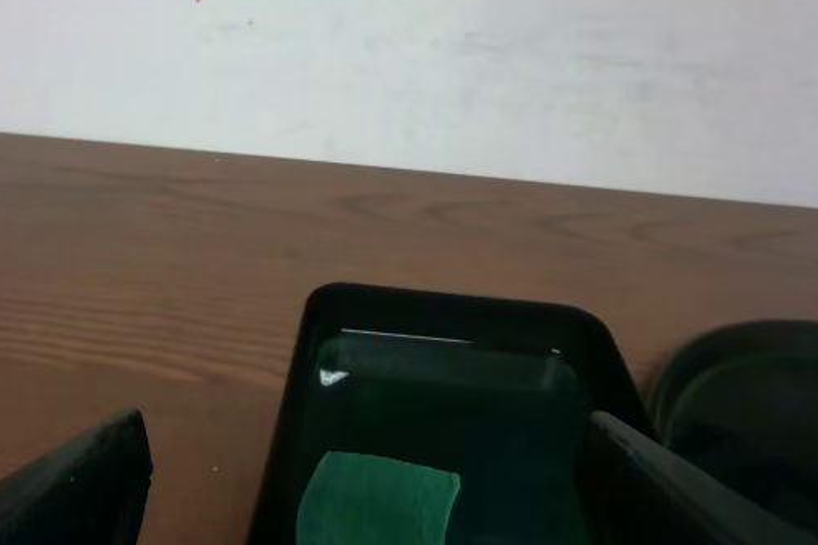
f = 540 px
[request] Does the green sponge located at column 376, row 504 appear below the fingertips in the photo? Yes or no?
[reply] Yes
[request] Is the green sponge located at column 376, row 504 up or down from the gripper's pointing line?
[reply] Down
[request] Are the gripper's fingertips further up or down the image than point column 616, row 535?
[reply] Up
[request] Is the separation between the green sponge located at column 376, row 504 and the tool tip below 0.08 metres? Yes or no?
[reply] No
